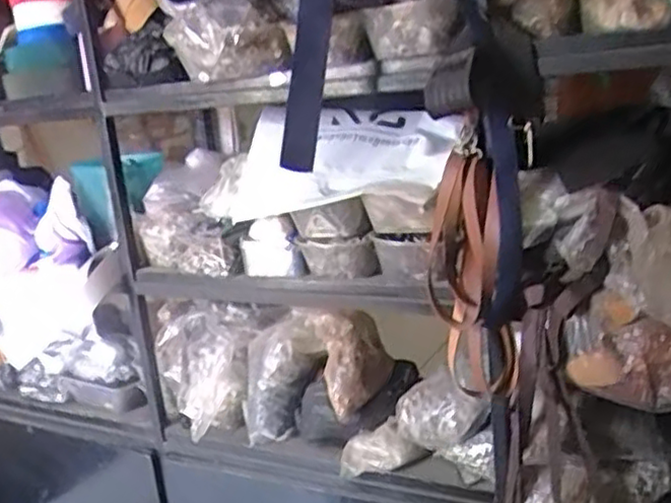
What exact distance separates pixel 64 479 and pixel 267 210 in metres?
0.736

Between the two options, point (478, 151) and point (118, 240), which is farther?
point (118, 240)

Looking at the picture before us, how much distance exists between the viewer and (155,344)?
114.2 cm

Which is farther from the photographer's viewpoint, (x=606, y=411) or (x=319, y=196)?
(x=319, y=196)

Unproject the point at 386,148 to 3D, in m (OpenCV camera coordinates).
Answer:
(0.067, -0.136, 0.917)

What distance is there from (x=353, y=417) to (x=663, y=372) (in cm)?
46.2

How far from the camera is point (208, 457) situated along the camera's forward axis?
1117mm

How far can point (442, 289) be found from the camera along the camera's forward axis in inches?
32.93

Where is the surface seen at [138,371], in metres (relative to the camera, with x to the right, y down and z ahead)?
(-0.332, 0.203, 1.174)

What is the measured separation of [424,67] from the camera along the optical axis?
0.738m

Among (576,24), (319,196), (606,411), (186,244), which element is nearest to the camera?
(576,24)

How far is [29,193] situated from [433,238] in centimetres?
73.2

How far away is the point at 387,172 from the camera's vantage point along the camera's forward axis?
0.861m

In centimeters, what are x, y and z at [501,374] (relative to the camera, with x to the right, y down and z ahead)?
(19.8, 14.7, 83.1)

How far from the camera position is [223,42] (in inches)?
31.64

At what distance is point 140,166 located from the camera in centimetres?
111.3

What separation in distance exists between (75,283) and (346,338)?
0.450m

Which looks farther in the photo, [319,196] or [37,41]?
[37,41]

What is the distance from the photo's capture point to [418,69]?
742 mm

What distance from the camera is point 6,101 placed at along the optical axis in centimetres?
109.0

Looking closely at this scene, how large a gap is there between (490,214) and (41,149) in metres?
0.831

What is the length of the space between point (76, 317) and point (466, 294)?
2.114 ft

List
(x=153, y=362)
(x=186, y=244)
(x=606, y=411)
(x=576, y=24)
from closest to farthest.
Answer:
(x=576, y=24), (x=606, y=411), (x=186, y=244), (x=153, y=362)
